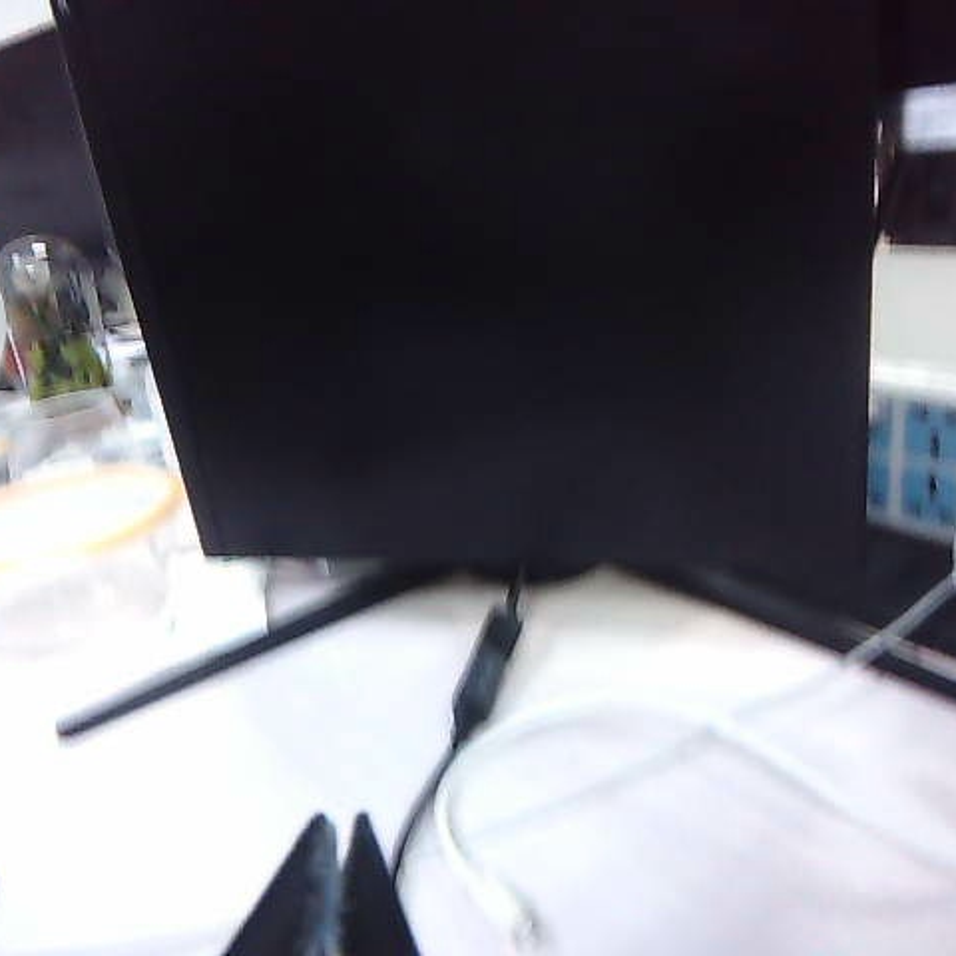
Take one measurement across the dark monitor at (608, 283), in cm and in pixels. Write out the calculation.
Actual span: about 35.0 cm
Opposite edges: (132, 283), (869, 283)
Span in pixels = 869 - 132 = 737 px
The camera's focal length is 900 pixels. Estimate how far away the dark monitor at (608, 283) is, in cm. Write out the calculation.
Distance = focal length * actual span / span in pixels = 900 * 35.0 / 737 = 42.7 cm
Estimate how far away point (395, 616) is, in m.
0.544
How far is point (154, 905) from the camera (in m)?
0.359
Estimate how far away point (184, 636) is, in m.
0.549
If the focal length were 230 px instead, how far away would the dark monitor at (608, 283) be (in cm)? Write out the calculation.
Distance = focal length * actual span / span in pixels = 230 * 35.0 / 737 = 10.9 cm
